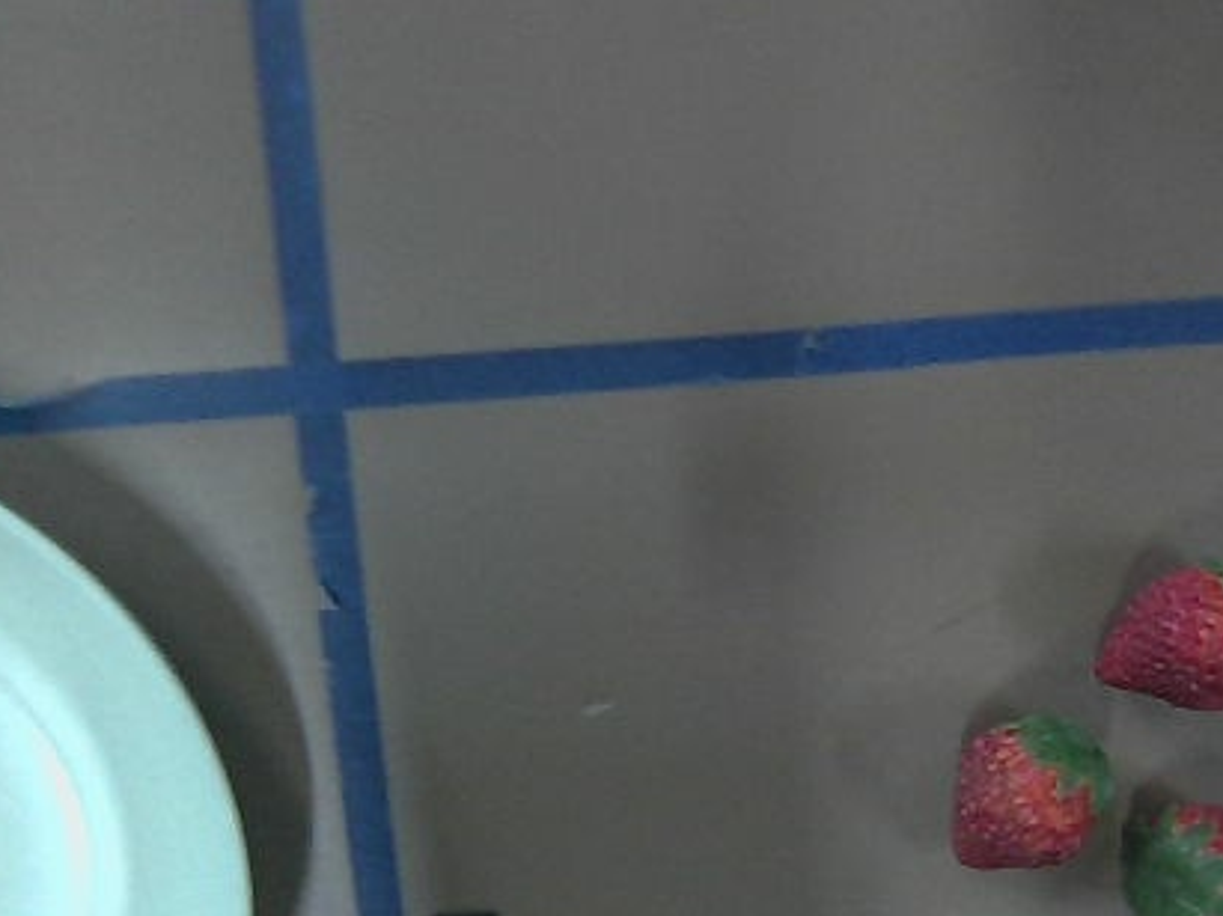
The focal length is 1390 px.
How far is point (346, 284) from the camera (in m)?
0.272
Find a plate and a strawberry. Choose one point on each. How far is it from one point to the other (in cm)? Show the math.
Plate: at (34, 869), depth ≈ 28.4 cm
Strawberry: at (1197, 640), depth ≈ 28.1 cm
Gap in the image plane ≈ 24.1 cm
Depth gap = 28.4 - 28.1 = 0.3 cm
Total distance = √(gap in the image plane² + depth gap²) = √(24.1² + 0.3²) = 24.1 cm
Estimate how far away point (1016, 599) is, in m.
0.304
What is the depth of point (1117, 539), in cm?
30.3
